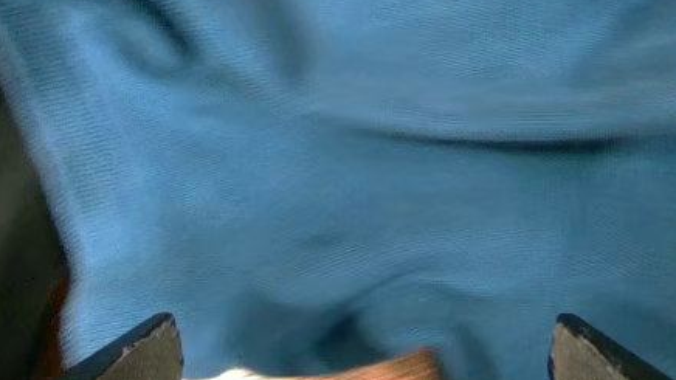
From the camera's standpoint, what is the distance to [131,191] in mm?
148

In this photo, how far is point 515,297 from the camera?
0.455ft

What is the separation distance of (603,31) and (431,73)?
0.056 metres

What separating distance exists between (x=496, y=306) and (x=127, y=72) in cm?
12.4

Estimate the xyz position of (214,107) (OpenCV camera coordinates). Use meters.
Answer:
(-0.037, -0.025, 0.154)

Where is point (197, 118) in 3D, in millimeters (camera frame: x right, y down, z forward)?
(-42, -22, 154)

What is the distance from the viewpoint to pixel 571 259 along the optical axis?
139mm

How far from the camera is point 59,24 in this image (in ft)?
0.461

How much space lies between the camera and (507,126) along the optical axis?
5.83 inches

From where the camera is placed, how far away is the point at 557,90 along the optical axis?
0.149 metres

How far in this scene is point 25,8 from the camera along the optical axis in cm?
13.7

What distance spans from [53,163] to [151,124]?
2.7cm

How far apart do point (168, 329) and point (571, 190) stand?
0.112 metres

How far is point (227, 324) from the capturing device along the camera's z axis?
145 millimetres

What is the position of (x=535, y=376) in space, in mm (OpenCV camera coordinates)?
(53, 50, 134)

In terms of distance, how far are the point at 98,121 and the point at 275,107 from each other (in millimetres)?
50

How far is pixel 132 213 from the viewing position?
0.148 m

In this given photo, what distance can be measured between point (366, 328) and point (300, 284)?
2.2cm
